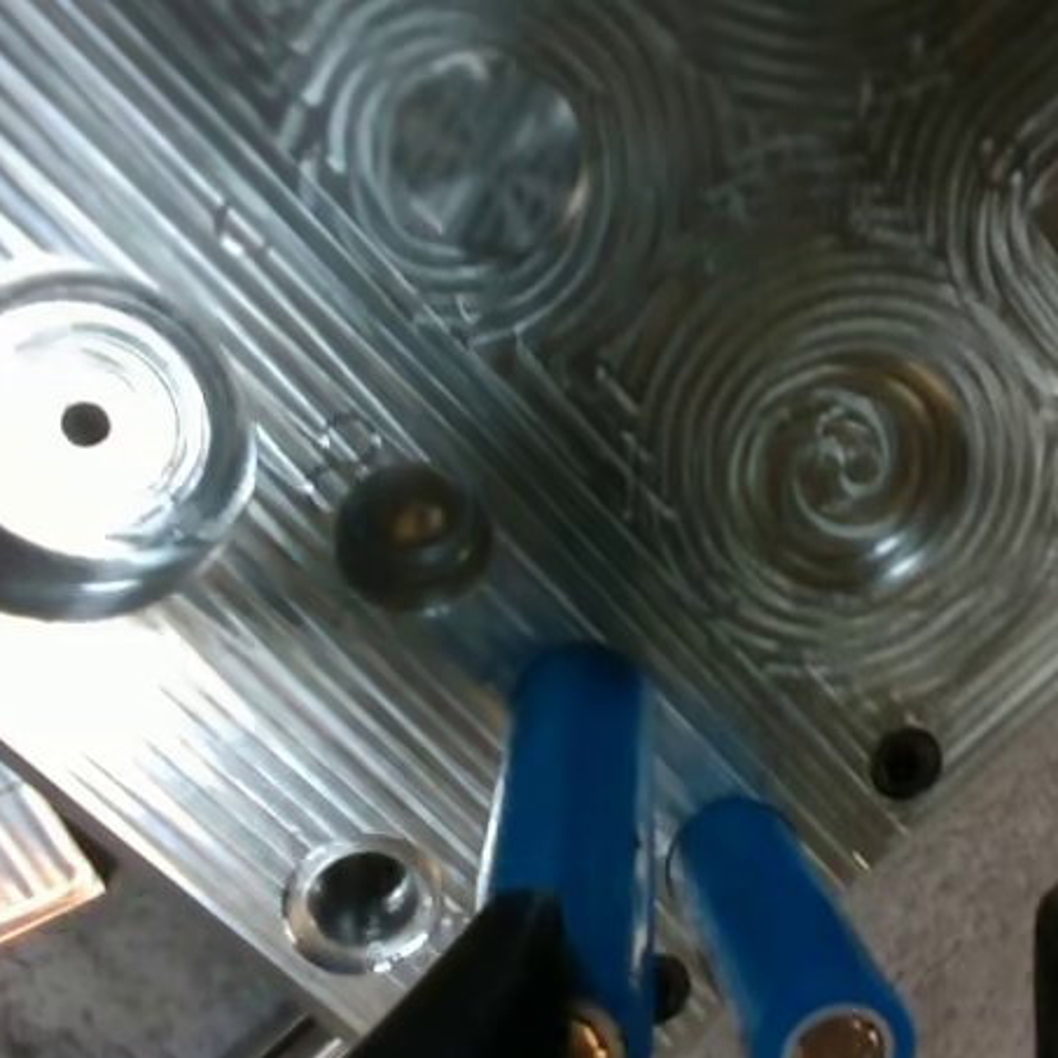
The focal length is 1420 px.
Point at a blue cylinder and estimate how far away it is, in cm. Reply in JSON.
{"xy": [825, 1026], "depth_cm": 14.7}
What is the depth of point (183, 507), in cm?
16.4
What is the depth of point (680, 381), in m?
0.172
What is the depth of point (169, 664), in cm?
16.7
